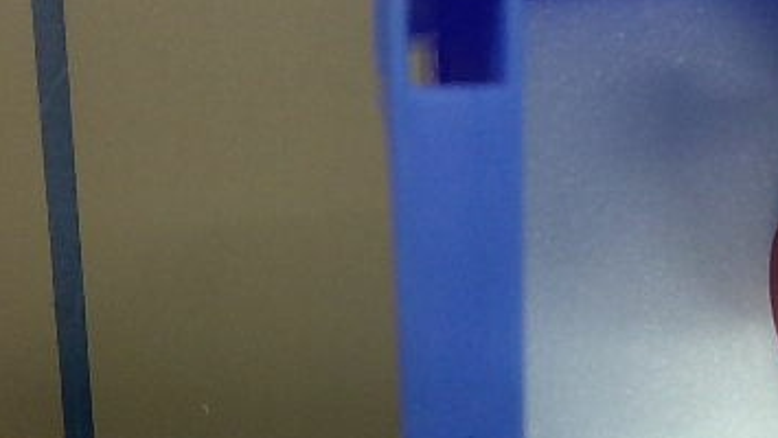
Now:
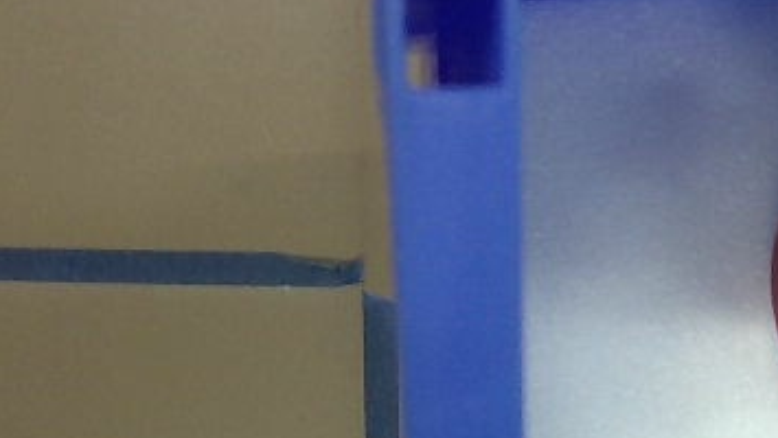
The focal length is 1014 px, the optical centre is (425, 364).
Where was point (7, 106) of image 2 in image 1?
out of view
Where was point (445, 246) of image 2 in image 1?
moved
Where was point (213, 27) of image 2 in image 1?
out of view
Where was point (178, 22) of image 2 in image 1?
out of view
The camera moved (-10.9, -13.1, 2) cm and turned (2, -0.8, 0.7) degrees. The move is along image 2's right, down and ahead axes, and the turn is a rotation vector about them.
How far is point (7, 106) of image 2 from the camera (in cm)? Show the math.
Match in image 1: out of view, so can't triangulate
Depth ≈ 29.4 cm
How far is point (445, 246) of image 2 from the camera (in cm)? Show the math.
Match in image 1: it moved, so can't triangulate
Depth ≈ 8.6 cm
